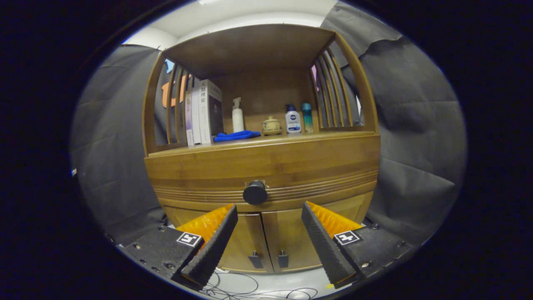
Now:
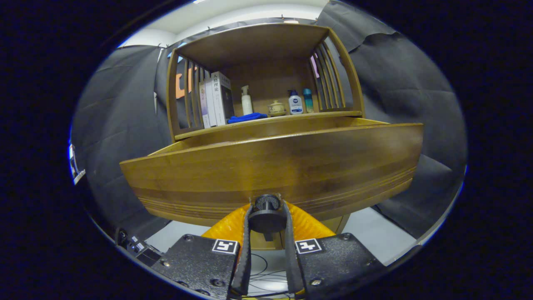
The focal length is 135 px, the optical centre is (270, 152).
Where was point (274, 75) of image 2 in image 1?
[270, 87]
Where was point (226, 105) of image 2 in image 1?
[214, 119]
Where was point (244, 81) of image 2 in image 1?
[237, 93]
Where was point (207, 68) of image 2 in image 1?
[197, 76]
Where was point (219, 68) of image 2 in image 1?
[209, 76]
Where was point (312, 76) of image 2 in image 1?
[312, 88]
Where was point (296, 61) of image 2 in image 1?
[295, 70]
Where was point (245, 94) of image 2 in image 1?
[236, 107]
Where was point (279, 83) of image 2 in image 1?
[275, 95]
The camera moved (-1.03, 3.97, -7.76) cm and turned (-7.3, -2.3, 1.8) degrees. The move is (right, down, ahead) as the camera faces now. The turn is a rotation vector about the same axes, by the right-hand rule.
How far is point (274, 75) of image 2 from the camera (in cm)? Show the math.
Same point in image 1: (270, 87)
Lens distortion: too large to triangulate
Depth ≈ 56.6 cm
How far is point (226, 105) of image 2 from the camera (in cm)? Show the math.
Same point in image 1: (214, 119)
Lens distortion: too large to triangulate
Depth ≈ 51.7 cm
